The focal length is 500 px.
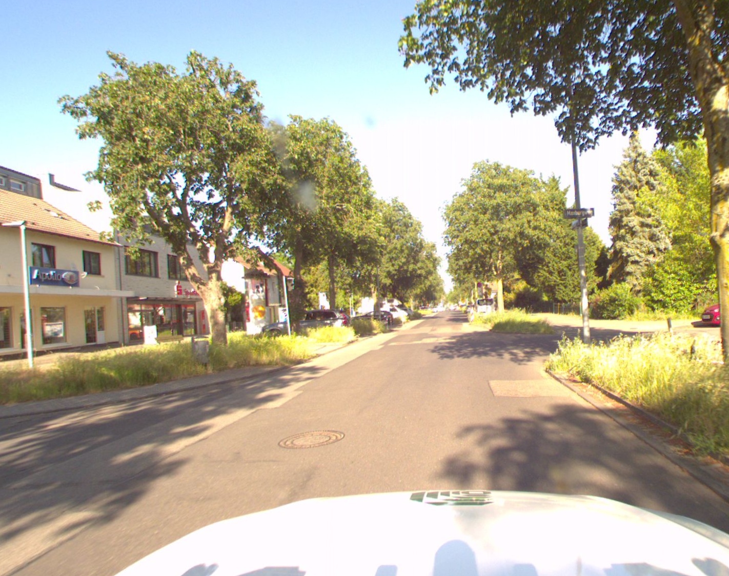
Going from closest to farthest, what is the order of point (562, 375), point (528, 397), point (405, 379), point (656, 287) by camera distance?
point (528, 397)
point (562, 375)
point (405, 379)
point (656, 287)

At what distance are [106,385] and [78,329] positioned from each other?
1939 cm

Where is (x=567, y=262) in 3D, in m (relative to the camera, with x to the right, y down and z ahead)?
(17.12, -2.14, 39.20)

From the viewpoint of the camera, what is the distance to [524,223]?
31217 millimetres

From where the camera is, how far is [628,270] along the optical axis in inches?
1576

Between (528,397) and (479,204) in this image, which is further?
(479,204)

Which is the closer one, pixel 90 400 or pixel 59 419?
pixel 59 419

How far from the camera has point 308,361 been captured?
17211 millimetres

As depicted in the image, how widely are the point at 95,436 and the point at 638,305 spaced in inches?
977

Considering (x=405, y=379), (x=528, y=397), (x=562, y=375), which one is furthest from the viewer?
(x=405, y=379)

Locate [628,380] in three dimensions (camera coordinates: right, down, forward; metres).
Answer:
(3.98, 1.37, 6.86)

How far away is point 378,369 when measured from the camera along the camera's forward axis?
1270 cm

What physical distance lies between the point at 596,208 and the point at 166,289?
34460 mm

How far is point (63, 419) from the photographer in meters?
9.53

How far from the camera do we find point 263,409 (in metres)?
8.48

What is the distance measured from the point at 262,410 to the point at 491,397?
3724 mm

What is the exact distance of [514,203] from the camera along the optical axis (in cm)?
3250

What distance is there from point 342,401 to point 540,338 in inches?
479

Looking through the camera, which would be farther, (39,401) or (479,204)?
(479,204)

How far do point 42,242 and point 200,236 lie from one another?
39.7 feet

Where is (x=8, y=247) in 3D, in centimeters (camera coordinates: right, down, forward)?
(-1572, -174, 2568)

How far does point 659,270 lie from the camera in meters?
23.3

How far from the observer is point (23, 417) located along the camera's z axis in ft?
34.2
